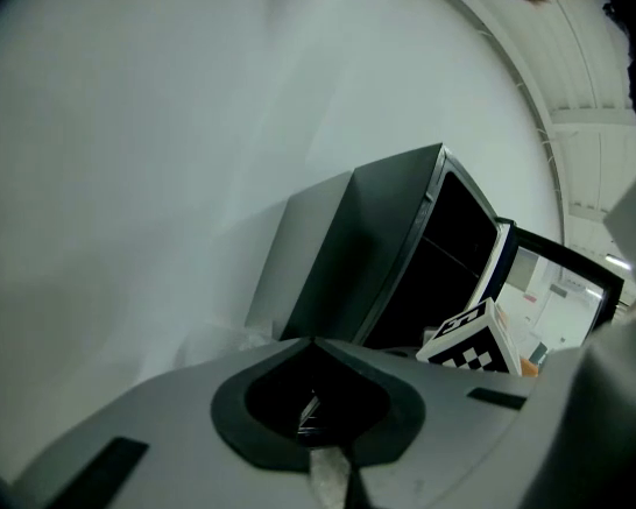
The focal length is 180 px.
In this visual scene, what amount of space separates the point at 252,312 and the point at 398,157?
2.272 ft

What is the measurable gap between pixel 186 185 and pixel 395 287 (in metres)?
0.535

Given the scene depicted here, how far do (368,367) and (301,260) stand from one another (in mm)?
565

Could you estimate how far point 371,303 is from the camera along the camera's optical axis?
31.7 cm

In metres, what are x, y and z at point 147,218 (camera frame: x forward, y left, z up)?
(0.348, 0.455, 0.097)

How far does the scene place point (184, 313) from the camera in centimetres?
45.6

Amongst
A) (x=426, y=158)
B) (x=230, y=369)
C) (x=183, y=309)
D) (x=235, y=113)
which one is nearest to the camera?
(x=230, y=369)

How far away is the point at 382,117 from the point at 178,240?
0.797 m

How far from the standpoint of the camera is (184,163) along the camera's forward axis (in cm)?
34.9

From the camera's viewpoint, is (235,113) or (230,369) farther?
(235,113)

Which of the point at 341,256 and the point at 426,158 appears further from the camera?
the point at 341,256

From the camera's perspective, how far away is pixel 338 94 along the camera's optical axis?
48.0cm

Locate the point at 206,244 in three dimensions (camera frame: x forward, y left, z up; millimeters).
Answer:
(434, 308, 29)

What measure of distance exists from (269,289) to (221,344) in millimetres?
271

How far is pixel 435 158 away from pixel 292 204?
0.421 meters

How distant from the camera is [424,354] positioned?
11.3 centimetres

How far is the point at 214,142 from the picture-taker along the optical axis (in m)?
0.356

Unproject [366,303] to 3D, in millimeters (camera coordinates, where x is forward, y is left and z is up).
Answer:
(330, -94, -95)

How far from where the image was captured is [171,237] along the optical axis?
38.4 cm

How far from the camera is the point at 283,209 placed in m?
0.493

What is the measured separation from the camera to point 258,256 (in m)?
0.511

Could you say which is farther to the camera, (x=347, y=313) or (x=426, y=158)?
(x=347, y=313)

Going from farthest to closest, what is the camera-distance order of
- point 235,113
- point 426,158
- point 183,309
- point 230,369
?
point 183,309 > point 235,113 > point 426,158 > point 230,369
